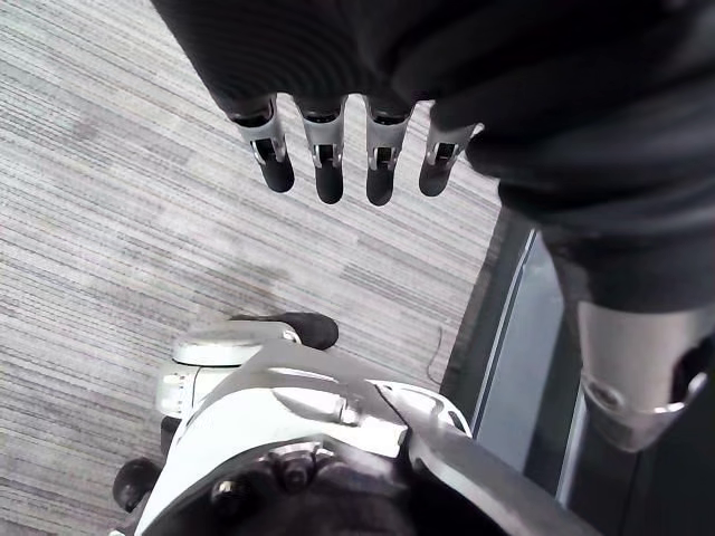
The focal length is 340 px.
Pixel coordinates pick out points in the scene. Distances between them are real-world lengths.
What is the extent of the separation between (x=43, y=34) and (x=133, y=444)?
26.21 inches

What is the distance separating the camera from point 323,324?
23.20 inches

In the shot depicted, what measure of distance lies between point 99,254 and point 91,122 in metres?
0.213

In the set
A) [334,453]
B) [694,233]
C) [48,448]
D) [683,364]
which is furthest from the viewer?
[48,448]

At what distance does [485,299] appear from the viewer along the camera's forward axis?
2.276 ft

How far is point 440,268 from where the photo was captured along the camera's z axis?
0.691 metres

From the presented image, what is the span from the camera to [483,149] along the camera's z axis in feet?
0.221

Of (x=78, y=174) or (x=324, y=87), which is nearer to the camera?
(x=324, y=87)

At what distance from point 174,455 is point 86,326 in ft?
1.682

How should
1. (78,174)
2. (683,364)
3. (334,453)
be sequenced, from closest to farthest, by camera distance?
(683,364), (334,453), (78,174)

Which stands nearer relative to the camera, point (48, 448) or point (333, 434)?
point (333, 434)

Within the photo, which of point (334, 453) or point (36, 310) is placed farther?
point (36, 310)

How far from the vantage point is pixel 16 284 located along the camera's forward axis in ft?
1.634

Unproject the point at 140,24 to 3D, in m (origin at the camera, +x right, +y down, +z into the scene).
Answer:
(-0.387, -0.432, 0.576)

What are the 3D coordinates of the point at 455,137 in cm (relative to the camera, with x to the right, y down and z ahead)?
(3.1, -5.0, 12.3)

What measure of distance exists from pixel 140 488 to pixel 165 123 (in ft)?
1.846

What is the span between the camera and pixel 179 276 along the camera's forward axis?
557 millimetres

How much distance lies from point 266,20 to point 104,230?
0.617 metres

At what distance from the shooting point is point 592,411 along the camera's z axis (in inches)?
3.96

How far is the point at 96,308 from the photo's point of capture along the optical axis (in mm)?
523

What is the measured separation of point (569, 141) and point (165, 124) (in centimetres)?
68.2

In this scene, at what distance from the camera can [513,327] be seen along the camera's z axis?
561 mm

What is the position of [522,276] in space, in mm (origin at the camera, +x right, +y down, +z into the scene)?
(262, -3, 580)
